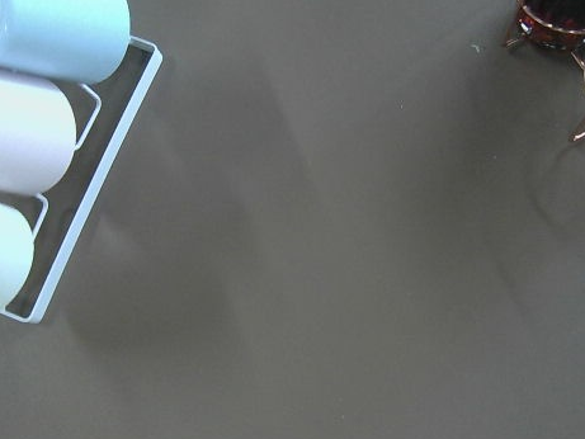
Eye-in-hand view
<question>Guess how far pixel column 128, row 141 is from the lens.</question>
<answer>466 mm</answer>
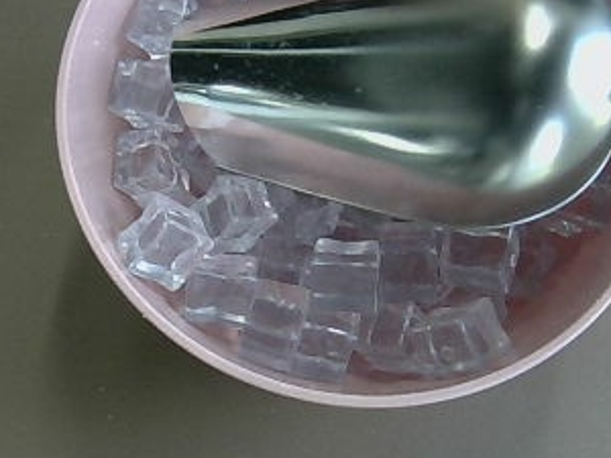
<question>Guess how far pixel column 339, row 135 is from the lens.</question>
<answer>311 mm</answer>
